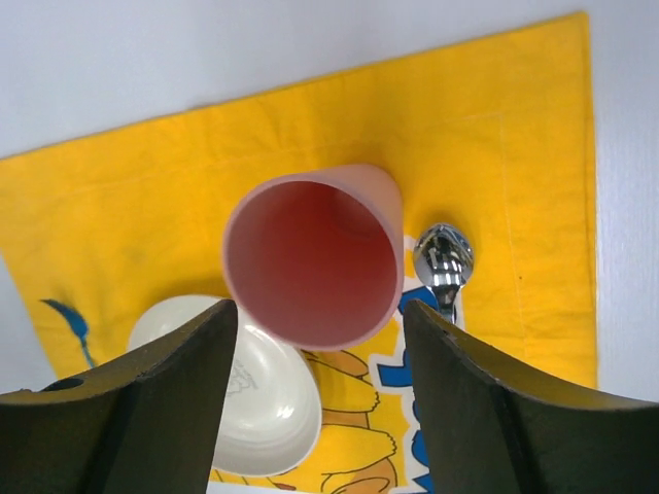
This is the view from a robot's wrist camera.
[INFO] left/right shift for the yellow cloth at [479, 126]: 10.0 cm right
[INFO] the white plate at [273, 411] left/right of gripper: left
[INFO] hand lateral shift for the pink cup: 0.7 cm left
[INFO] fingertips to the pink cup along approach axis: 9.1 cm
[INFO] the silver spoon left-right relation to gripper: right
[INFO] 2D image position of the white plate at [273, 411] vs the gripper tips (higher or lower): lower
